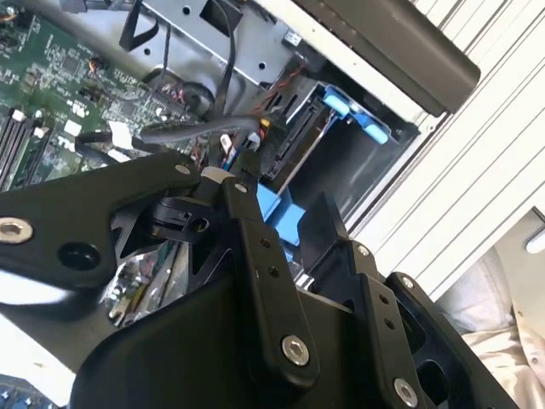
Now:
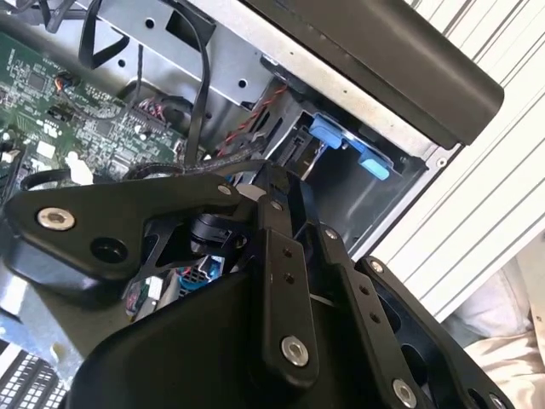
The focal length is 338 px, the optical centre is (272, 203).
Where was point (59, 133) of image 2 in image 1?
[86, 113]
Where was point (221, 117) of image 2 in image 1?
[235, 103]
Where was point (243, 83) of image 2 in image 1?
[262, 65]
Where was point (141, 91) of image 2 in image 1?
[165, 76]
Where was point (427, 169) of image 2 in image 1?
[419, 133]
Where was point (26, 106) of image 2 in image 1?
[59, 87]
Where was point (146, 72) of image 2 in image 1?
[169, 60]
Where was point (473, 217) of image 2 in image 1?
[459, 205]
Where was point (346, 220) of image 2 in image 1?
[349, 185]
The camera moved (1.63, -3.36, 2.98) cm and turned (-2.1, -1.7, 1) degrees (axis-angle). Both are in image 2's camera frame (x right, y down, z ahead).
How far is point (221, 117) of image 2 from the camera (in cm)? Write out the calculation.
In image 1: (235, 103)
Lens distortion: small
Corrected for the turn = (235, 103) rotated by (2.1, 1.7, -1) degrees = (243, 90)
Parallax in y = 90 - 117 = -27 px
Pixels from centre = 90 - 203 = -113 px
Depth = (focal length · move down - pixels from centre · move ahead) / parallax = (338 · (-3.36) - (-113) · 2.98) / (-27) = (-1135.68 - (-336.74)) / (-27) = -798.94 / (-27) = 29.6 cm
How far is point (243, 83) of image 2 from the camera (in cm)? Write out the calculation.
In image 1: (262, 65)
Lens distortion: small
Corrected for the turn = (262, 65) rotated by (2.1, 1.7, -1) degrees = (269, 51)
Parallax in y = 51 - 83 = -32 px
Pixels from centre = 51 - 203 = -152 px
Depth = (focal length · move down - pixels from centre · move ahead) / parallax = (338 · (-3.36) - (-152) · 2.98) / (-32) = (-1135.68 - (-452.96)) / (-32) = -682.72 / (-32) = 21.3 cm
